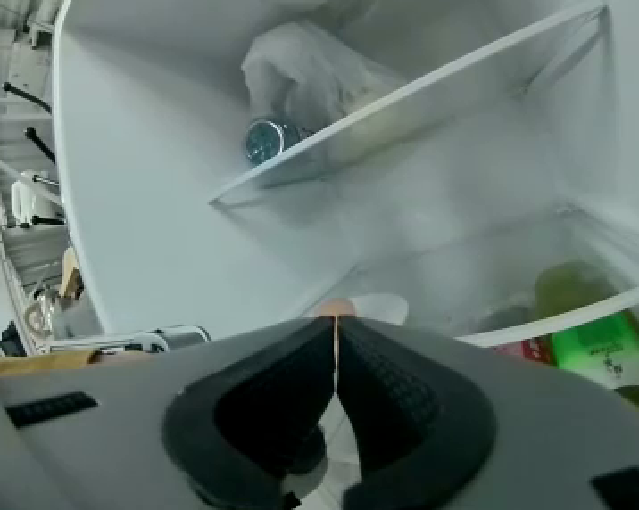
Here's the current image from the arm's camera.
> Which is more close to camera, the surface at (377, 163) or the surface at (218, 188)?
the surface at (218, 188)
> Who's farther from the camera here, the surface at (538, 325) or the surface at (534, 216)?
the surface at (534, 216)
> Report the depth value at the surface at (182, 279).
roughly 27 centimeters
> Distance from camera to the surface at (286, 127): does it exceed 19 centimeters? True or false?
true
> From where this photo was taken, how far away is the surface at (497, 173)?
roughly 38 centimeters
